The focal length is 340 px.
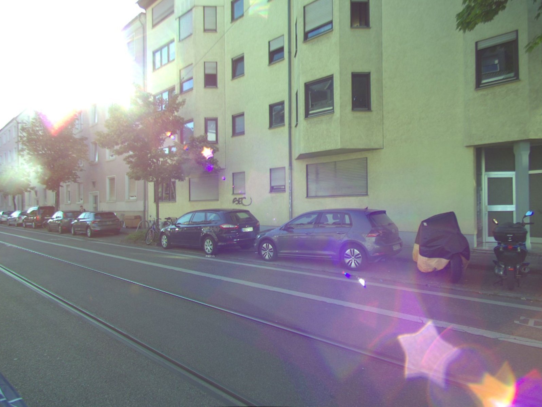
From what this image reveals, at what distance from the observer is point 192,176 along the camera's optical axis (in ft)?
60.0

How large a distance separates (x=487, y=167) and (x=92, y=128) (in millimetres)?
27953

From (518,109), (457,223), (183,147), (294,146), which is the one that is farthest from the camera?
(183,147)

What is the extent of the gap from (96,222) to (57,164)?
28.8 feet

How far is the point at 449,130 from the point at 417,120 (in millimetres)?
957

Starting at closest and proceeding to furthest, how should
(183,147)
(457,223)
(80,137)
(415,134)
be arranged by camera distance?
1. (457,223)
2. (415,134)
3. (183,147)
4. (80,137)

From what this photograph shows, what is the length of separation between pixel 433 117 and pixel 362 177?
2.76 m

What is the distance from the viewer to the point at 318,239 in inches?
340

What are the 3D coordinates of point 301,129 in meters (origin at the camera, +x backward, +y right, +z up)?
(-12.23, 1.10, 2.58)

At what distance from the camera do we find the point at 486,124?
9.28 m

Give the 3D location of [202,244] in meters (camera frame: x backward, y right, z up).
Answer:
(-11.32, -2.32, -1.32)

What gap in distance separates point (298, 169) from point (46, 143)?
69.3 feet

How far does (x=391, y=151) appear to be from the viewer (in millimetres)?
11163

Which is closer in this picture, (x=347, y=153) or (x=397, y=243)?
(x=397, y=243)

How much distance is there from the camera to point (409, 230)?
10800 mm

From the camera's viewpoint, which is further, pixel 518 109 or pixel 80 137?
pixel 80 137

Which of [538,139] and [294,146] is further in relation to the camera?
[294,146]

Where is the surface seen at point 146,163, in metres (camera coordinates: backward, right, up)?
(-15.33, -5.76, 1.80)

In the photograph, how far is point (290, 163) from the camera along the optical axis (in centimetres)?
1384

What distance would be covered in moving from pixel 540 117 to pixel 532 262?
493 centimetres

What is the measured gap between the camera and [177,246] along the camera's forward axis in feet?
40.0

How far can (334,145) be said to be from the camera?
11.4 meters

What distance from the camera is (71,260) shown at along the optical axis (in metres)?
9.76
